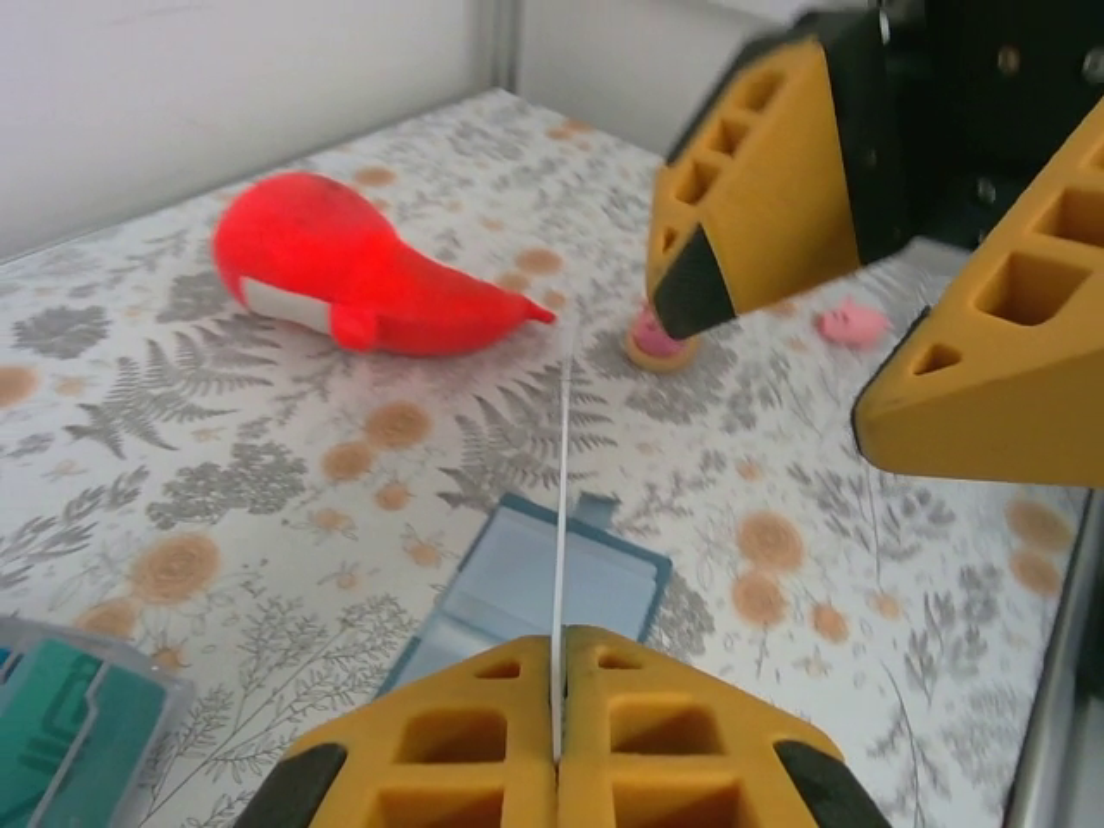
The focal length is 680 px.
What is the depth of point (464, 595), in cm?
34.2
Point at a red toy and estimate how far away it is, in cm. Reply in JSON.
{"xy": [307, 254], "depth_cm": 42.3}
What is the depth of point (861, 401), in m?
0.106
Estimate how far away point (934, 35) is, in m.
0.141
